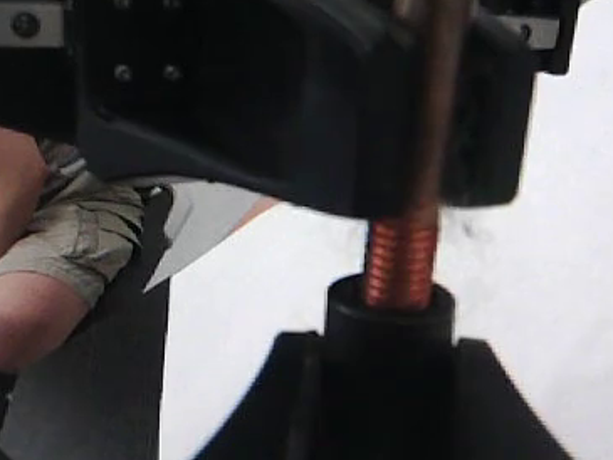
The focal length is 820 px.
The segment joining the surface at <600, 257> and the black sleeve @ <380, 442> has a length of 0.331 metres.
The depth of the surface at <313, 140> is 0.096 metres.
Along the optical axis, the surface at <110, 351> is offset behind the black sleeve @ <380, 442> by 0.562 metres.
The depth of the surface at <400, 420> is 0.108 metres.
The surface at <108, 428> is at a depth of 0.578 metres.
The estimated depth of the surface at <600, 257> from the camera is 0.409 metres.
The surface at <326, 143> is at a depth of 0.095 metres.
